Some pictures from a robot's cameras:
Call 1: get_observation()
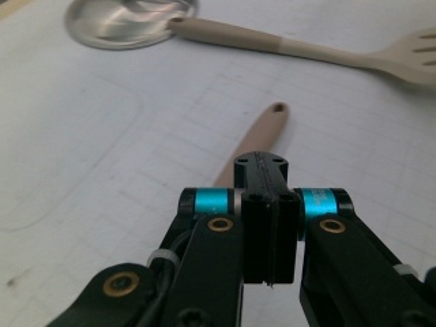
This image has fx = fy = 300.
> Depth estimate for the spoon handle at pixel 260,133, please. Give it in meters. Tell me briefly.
About 0.220 meters.
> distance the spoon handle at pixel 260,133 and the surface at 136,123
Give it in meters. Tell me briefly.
About 0.101 meters.
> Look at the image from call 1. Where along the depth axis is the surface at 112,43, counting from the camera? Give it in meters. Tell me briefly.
The camera is 0.298 meters from the surface at 112,43.
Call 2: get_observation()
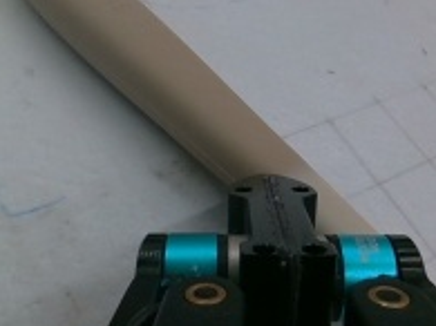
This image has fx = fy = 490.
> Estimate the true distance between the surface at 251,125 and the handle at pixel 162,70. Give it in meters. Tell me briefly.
~0.024 meters
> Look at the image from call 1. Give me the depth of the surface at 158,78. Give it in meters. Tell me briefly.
About 0.272 meters from the camera.
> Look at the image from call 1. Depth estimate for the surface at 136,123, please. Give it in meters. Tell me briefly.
The surface at 136,123 sits about 0.244 meters away.
